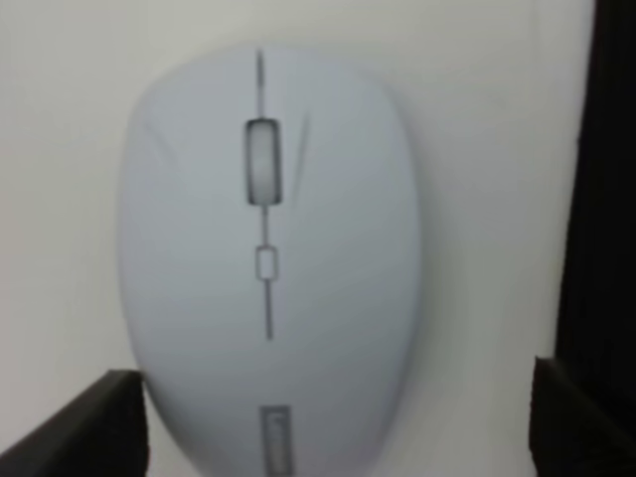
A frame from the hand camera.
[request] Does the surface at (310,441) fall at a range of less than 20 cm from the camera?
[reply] Yes
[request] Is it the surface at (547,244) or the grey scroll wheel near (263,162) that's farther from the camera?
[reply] The surface at (547,244)
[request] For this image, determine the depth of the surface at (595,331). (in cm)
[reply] 14.7 cm
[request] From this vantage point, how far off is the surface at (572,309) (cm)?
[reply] 14.8 cm
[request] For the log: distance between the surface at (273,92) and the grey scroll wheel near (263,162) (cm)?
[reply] 1.3 cm
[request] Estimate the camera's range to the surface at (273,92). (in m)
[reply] 0.110 m
